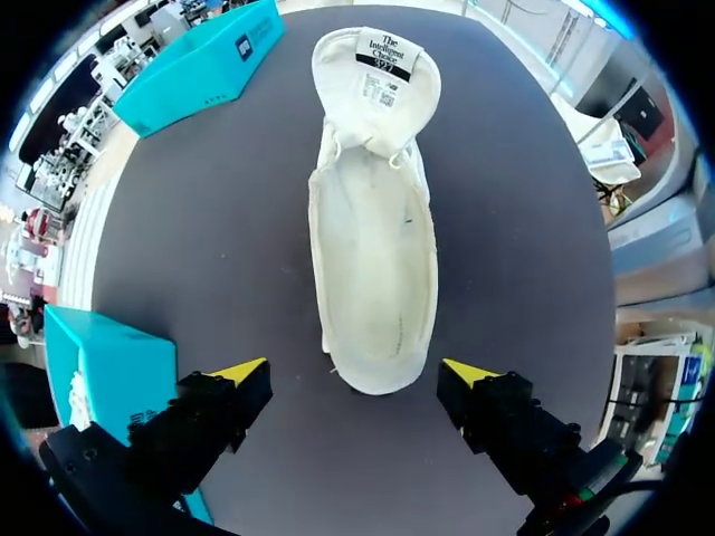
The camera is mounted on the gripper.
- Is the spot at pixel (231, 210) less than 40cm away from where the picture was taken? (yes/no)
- Yes.
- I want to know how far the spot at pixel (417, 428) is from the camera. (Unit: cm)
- Looks like 19.7cm.
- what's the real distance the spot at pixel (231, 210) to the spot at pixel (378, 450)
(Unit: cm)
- Approximately 31.7cm.
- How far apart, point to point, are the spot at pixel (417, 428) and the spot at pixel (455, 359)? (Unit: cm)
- The distance is about 8.2cm.
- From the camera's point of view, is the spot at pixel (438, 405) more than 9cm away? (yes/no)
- Yes.
